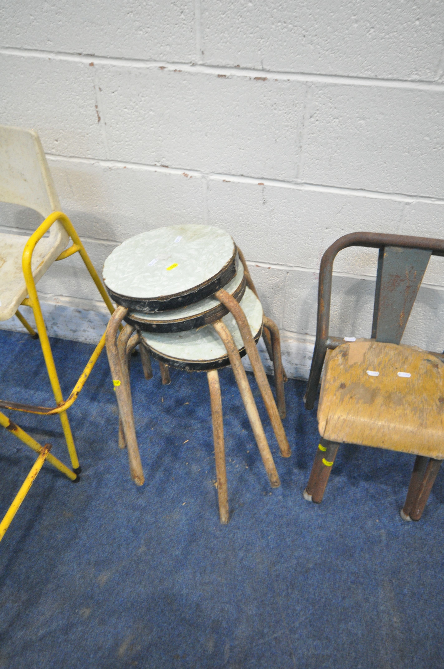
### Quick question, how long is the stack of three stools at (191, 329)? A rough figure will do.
603 mm

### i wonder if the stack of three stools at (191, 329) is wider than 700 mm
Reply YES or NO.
NO

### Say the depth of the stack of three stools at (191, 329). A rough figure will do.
991 mm

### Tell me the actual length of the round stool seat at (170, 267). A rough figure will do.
264 mm

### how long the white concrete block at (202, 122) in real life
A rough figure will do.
430 mm

